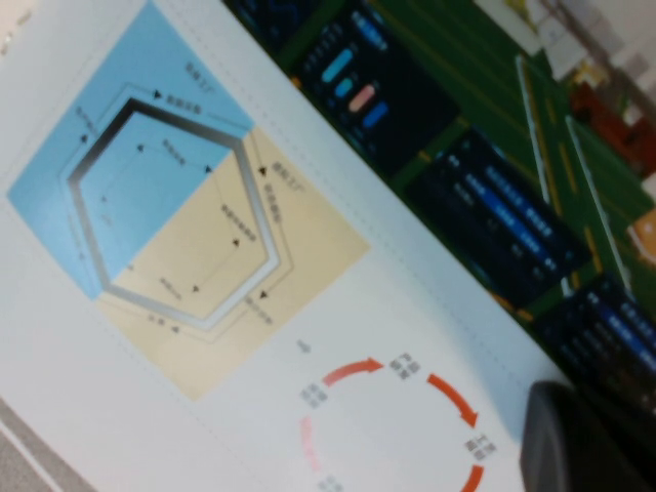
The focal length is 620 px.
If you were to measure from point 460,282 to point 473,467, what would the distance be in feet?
0.136

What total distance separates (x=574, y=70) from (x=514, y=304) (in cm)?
4.5

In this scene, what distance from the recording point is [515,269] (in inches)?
4.78

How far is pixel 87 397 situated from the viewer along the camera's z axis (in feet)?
0.530

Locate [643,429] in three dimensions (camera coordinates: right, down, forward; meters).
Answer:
(0.048, 0.026, 0.094)

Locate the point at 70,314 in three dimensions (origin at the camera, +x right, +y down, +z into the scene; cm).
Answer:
(-6.3, 1.4, 15.5)

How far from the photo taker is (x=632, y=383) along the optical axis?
4.76 inches

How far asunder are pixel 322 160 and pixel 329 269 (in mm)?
23

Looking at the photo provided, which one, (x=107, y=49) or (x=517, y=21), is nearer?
(x=517, y=21)

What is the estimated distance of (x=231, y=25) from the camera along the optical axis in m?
0.123

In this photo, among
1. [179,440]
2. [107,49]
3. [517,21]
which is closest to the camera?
[517,21]

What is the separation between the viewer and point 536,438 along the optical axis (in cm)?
11.1

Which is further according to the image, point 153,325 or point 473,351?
point 153,325

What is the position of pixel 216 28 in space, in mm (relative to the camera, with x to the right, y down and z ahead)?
(-22, -46, 124)

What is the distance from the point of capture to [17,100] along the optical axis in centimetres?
14.1

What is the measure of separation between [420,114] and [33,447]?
13.8 centimetres

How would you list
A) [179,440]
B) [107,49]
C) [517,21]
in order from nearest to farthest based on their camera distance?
[517,21], [107,49], [179,440]

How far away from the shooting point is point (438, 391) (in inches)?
5.21

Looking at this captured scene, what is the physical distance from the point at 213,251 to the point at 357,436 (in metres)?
0.053

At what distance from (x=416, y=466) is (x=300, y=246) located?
0.181ft

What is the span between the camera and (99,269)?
148 mm

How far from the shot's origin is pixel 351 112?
12.2 centimetres

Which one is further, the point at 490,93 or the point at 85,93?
the point at 85,93
